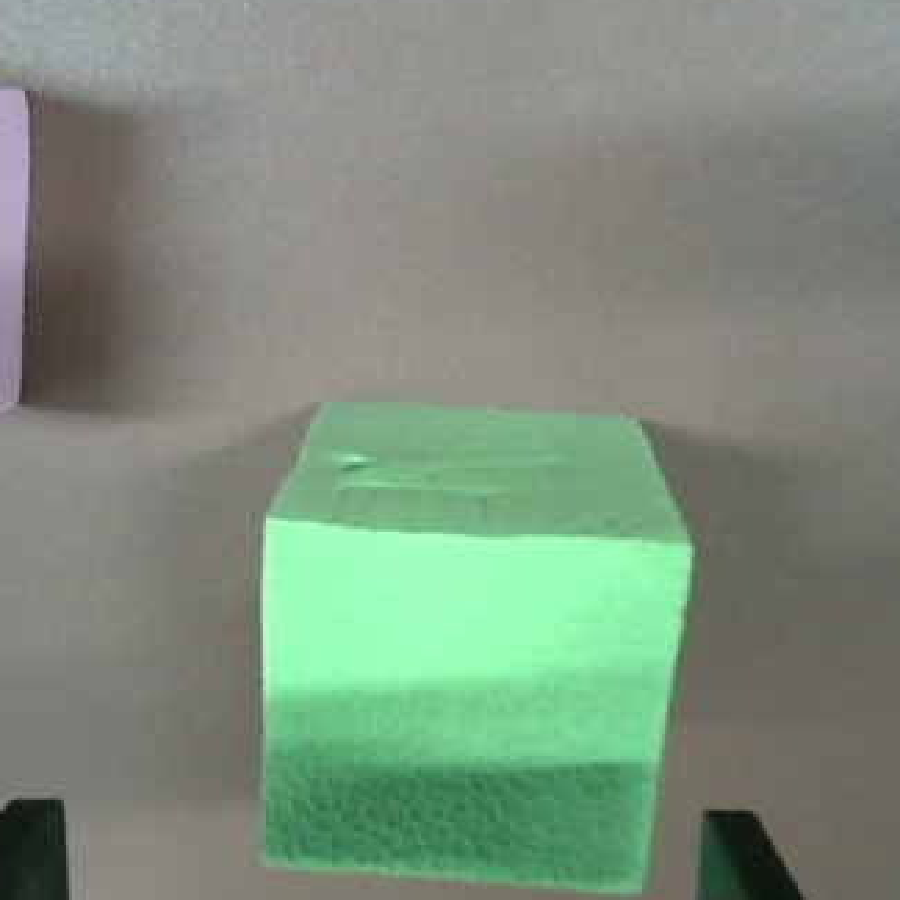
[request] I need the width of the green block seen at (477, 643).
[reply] Something like 60 millimetres.
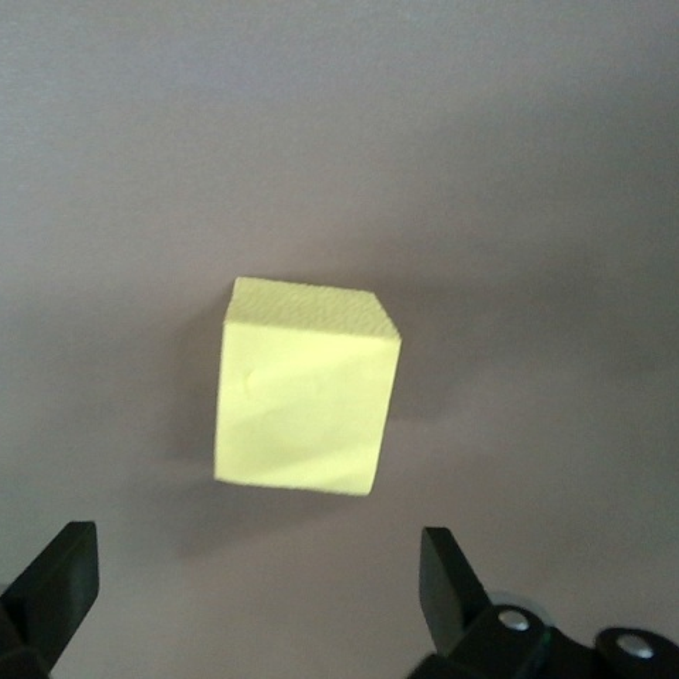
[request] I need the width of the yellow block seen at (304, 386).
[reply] Something like 59 millimetres.
